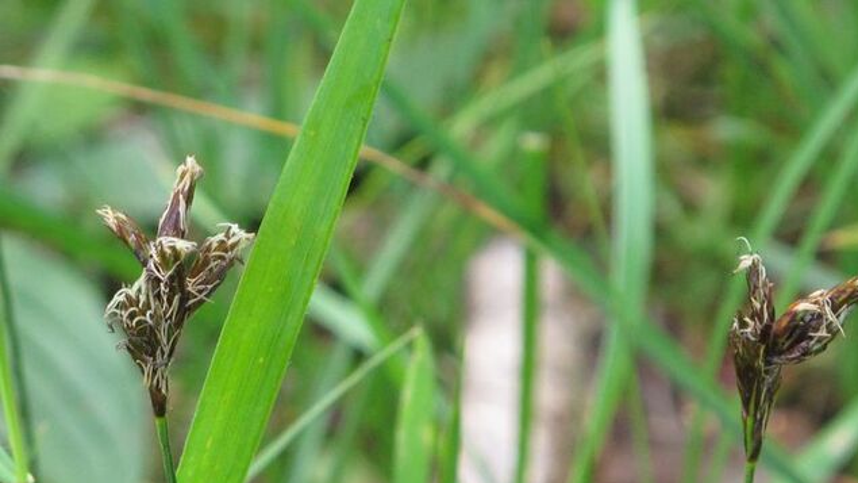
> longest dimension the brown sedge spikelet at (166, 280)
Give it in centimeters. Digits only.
1.8
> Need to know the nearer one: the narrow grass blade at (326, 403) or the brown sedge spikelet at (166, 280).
brown sedge spikelet
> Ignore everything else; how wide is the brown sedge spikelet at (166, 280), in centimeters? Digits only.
0.9
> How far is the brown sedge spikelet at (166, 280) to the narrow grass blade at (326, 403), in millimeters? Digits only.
42
